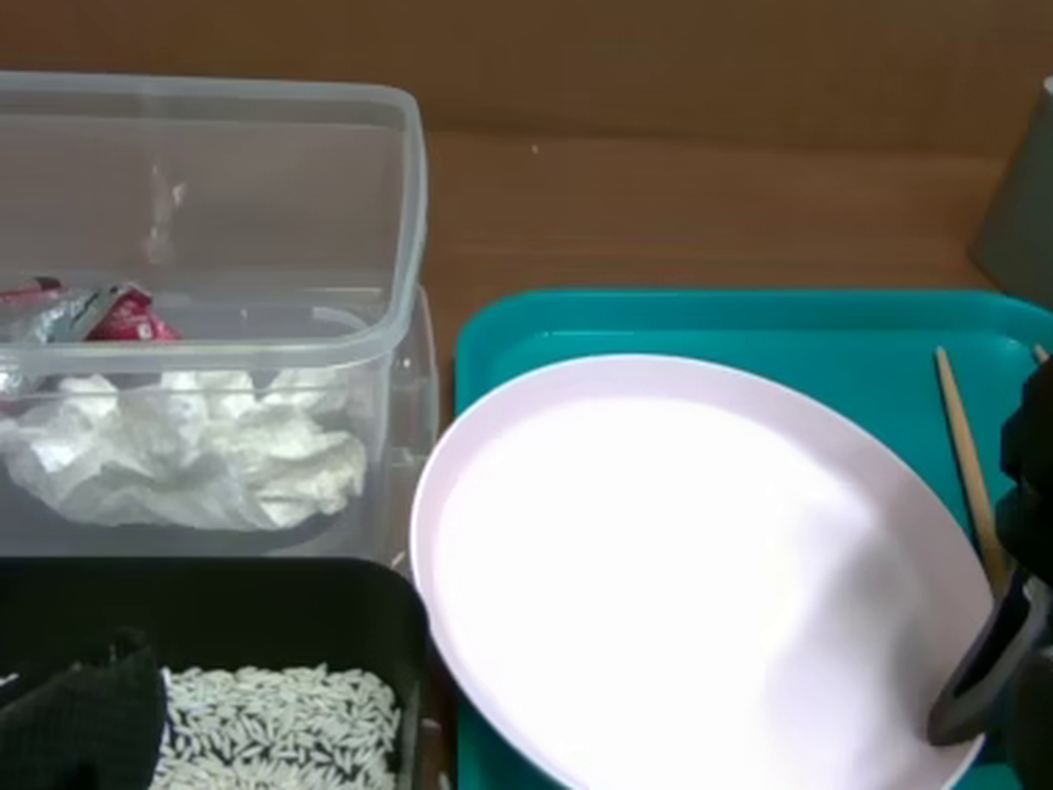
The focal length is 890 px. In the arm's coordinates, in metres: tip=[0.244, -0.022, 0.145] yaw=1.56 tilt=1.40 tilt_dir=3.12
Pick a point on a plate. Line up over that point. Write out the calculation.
Plate: pixel (703, 580)
Where the gripper would land: below the image
Gap right in the image ~ 0.053 m
Gap up in the image ~ 0.143 m
Image right, in the arm's axes = (cos(yaw), sin(yaw)) = (cos(1.56), sin(1.56)) = (0.011, 1.000)
Image up, in the arm's axes = (-sin(yaw), cos(yaw)) = (-1.000, 0.011)
Move = gap right * image right + gap up * image up = 0.053 * (0.011, 1.000) + 0.143 * (-1.000, 0.011) = (-0.142, 0.055) m
Goal = tip + move = (0.244, -0.022) + (-0.142, 0.055) = (0.102, 0.033) m
Length of the move = sqrt((-0.142)**2 + 0.055**2) = 0.152 m
Lined up already (within 0.02 m)? 0.152 >= 0.02, so no
